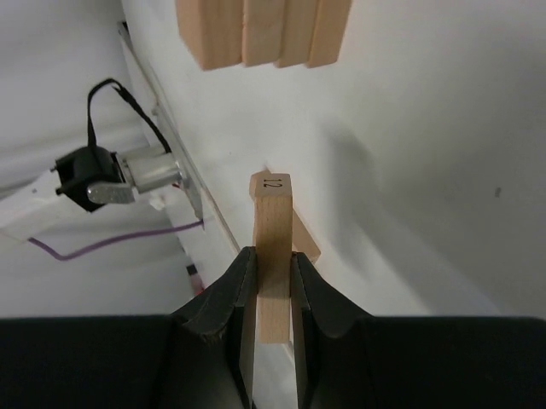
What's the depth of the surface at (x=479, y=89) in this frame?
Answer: 0.092m
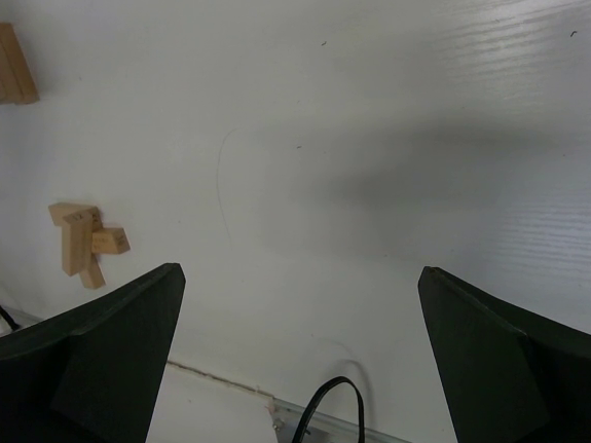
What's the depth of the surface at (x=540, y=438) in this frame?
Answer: 0.073m
